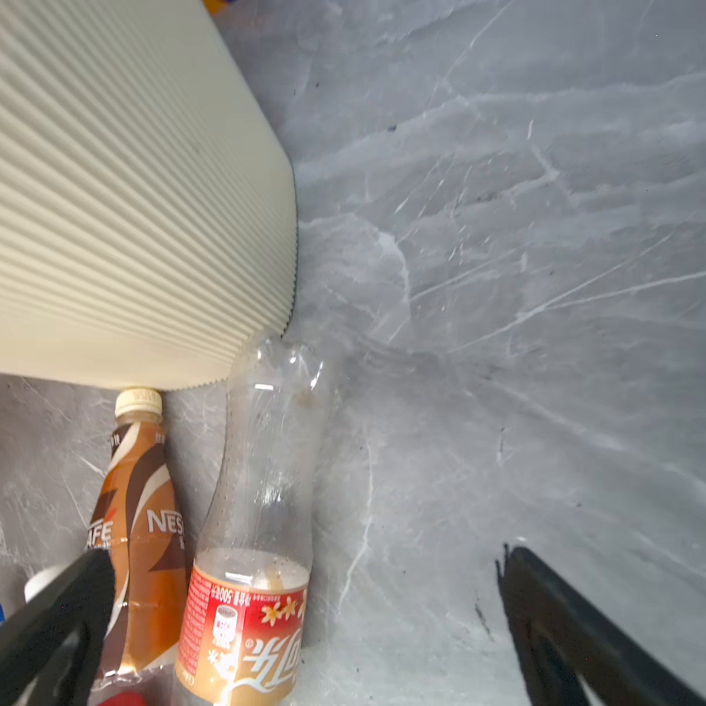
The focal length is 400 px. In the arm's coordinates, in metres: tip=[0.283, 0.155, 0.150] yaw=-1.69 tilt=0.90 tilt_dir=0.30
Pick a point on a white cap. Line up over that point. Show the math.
White cap: pixel (137, 398)
Going straight down, the gripper lands at: (419, 522)
Error right in the picture ≈ -0.189 m
Error up in the picture ≈ 0.076 m
Picture right, in the arm's axes = (cos(yaw), sin(yaw)) = (cos(-1.69), sin(-1.69)) = (-0.119, -0.993)
Picture up, in the arm's axes = (-sin(yaw), cos(yaw)) = (0.993, -0.119)
Move = error right · picture right + error up · picture up = -0.189 · (-0.119, -0.993) + 0.076 · (0.993, -0.119) = (0.098, 0.179) m
New position = tip + move = (0.283, 0.155) + (0.098, 0.179) = (0.381, 0.334) m
Length of the move = √(0.098² + 0.179²) = 0.204 m
Lined up before the move (within 0.02 m)? 0.204 ≥ 0.02, so no
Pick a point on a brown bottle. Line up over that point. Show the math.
Brown bottle: pixel (137, 520)
Going straight down, the gripper lands at: (419, 522)
Error right in the picture ≈ -0.155 m
Error up in the picture ≈ 0.001 m
Picture right, in the arm's axes = (cos(yaw), sin(yaw)) = (cos(-1.69), sin(-1.69)) = (-0.119, -0.993)
Picture up, in the arm's axes = (-sin(yaw), cos(yaw)) = (0.993, -0.119)
Move = error right · picture right + error up · picture up = -0.155 · (-0.119, -0.993) + 0.001 · (0.993, -0.119) = (0.019, 0.154) m
New position = tip + move = (0.283, 0.155) + (0.019, 0.154) = (0.302, 0.309) m
Length of the move = √(0.019² + 0.154²) = 0.155 m
Lined up before the move (within 0.02 m)? 0.155 ≥ 0.02, so no
